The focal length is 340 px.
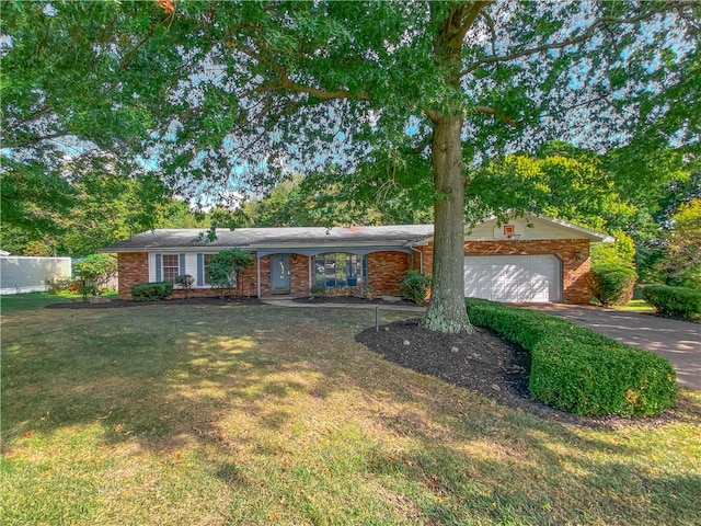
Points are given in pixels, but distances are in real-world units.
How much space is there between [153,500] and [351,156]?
782 centimetres

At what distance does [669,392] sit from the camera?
398cm

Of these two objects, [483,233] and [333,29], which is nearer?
[333,29]

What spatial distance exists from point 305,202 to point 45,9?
5660 millimetres

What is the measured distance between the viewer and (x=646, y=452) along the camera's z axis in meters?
3.17

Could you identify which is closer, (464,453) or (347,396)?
(464,453)

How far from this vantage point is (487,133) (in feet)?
26.3

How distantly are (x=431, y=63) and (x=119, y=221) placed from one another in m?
25.2

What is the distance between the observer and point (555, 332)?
18.1 feet

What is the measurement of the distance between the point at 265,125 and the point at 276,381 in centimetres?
560

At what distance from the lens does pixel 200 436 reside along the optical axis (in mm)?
3389

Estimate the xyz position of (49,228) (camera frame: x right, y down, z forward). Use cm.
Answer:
(-1151, -132, 1305)

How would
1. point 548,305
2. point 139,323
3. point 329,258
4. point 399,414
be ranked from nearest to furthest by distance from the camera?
1. point 399,414
2. point 139,323
3. point 548,305
4. point 329,258

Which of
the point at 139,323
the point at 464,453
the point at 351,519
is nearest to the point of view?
the point at 351,519

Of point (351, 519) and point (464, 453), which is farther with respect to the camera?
point (464, 453)

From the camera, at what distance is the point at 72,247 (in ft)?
84.4

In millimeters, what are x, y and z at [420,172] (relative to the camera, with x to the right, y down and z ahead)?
(1735, -2254, 8508)

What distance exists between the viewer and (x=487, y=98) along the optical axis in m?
6.47

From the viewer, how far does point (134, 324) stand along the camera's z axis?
897cm

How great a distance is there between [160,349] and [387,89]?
6.05 meters

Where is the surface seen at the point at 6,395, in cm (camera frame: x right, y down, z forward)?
(-454, 174, 449)

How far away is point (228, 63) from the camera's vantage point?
5.27 metres

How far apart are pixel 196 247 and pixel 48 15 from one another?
12.4m
